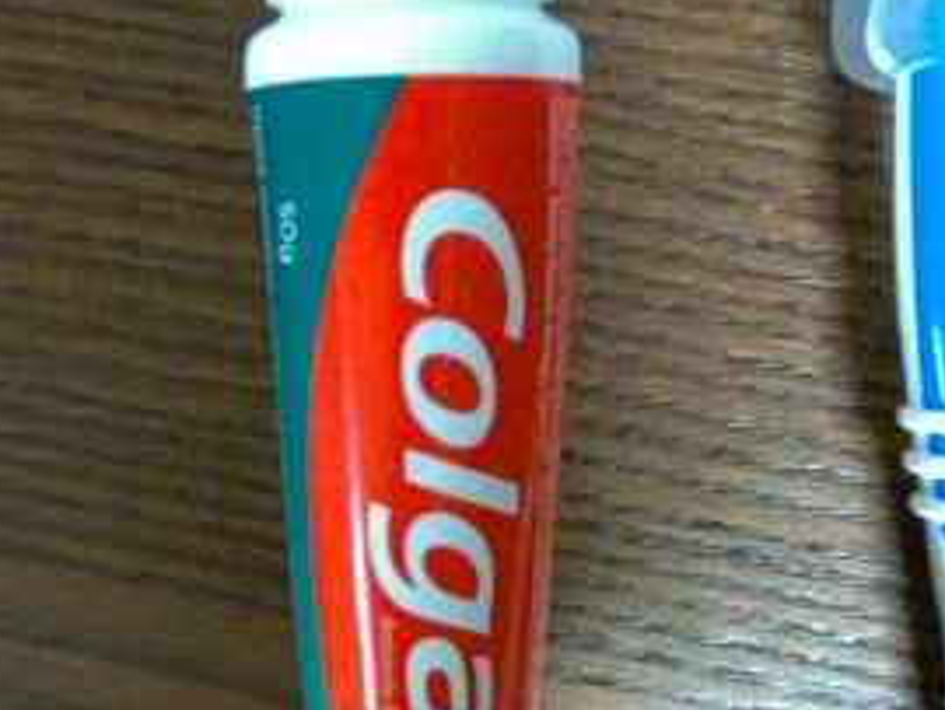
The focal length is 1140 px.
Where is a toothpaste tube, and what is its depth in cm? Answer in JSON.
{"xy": [411, 71], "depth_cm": 6.3}
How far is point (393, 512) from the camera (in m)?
0.068
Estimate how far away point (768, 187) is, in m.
0.092
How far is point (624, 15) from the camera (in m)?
0.091
